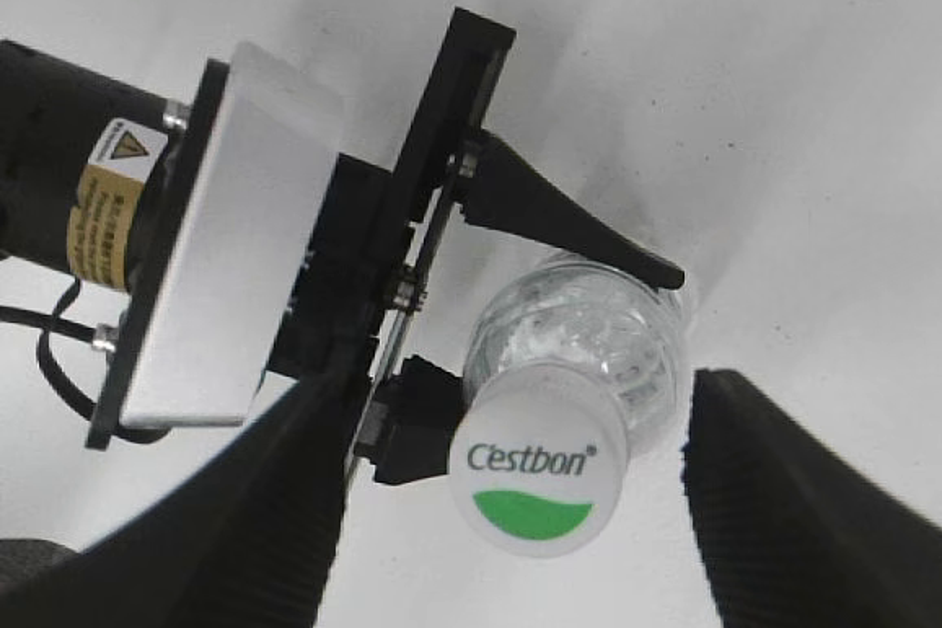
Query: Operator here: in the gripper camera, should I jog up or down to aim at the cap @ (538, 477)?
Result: Needs to go down.
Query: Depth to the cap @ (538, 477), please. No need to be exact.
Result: Close to 0.14 metres.
